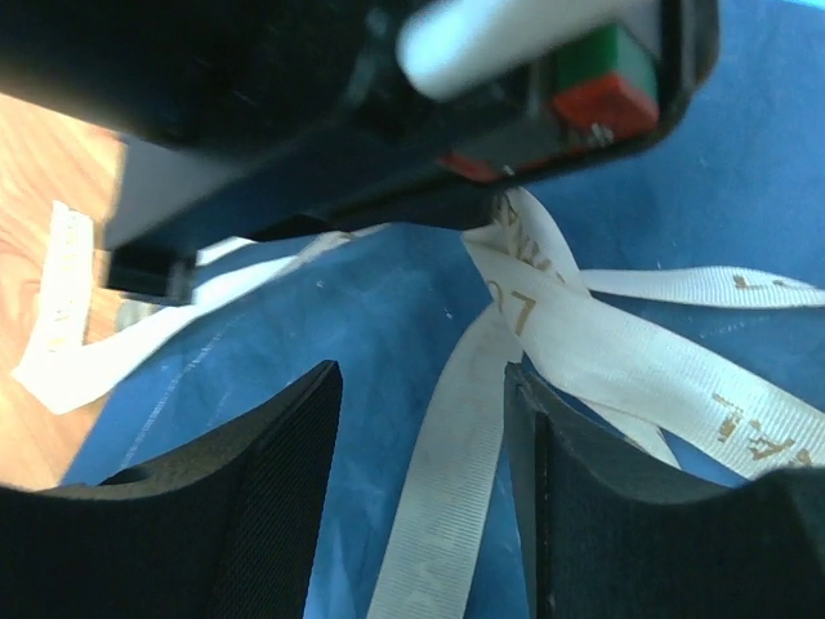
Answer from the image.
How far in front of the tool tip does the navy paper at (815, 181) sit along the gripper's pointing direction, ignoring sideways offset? 0.039 meters.
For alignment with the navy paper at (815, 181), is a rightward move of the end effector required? Yes.
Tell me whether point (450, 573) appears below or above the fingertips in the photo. Below.
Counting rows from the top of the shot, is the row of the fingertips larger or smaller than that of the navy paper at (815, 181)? Larger.
